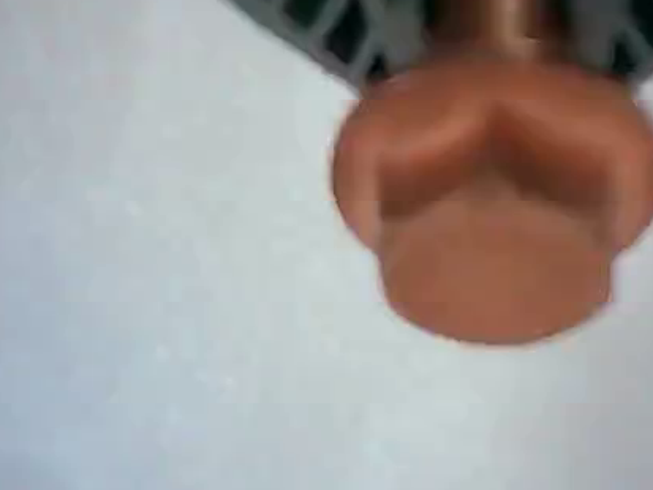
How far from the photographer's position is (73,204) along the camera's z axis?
0.554 feet

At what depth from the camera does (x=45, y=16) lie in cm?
14.4

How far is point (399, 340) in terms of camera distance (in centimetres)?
18.7

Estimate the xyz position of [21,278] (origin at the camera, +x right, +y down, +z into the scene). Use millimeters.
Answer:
(-78, 9, 182)

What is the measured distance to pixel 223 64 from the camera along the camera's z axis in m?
0.148

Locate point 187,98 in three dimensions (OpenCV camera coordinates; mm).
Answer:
(-30, -31, 153)

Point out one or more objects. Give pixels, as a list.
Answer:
- bolt (498, 212)

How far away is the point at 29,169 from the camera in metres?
0.164

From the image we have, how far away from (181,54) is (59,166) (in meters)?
0.041

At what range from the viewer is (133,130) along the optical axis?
15.8 cm

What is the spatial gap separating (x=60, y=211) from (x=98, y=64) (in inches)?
1.56

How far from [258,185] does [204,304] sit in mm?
39

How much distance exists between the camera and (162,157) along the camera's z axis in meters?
0.161

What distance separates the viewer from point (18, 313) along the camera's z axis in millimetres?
188

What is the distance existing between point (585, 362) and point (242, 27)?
0.396 feet
